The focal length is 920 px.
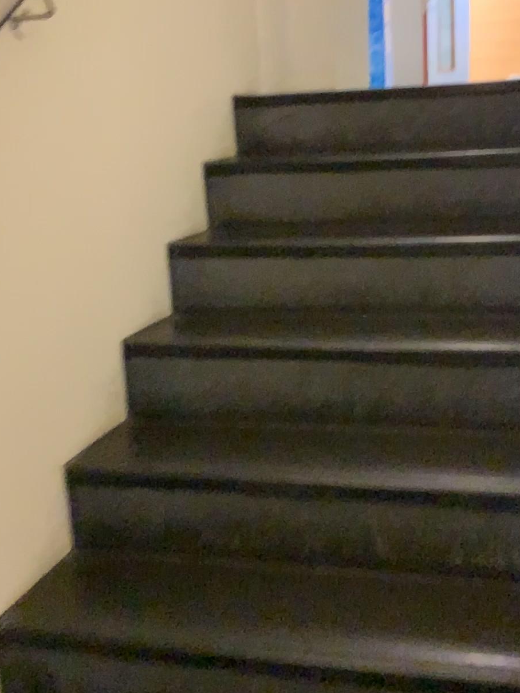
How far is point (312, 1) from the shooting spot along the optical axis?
2672 millimetres

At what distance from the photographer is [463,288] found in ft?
6.32

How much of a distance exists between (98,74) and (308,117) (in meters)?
0.80

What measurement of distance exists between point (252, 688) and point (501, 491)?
506 millimetres

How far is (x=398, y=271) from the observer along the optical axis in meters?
1.97

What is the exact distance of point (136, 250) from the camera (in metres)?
2.02

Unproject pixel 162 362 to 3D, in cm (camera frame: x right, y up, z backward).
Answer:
(-20, -3, -191)

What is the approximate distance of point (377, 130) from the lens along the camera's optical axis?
2.42 metres

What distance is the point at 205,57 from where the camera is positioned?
95.4 inches

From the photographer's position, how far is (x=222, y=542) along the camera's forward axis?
1637 mm

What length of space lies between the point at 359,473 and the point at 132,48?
3.42 feet

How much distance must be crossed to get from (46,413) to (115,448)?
7.2 inches

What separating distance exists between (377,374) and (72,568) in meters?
0.67

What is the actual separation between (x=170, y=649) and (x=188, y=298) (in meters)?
0.89

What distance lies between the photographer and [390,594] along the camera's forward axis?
1503mm

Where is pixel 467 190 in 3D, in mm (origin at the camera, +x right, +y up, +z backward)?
(488, 367, -2131)

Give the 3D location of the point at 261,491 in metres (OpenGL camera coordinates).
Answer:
(0.00, -0.25, -1.61)

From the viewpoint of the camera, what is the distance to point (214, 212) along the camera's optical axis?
2.33 meters
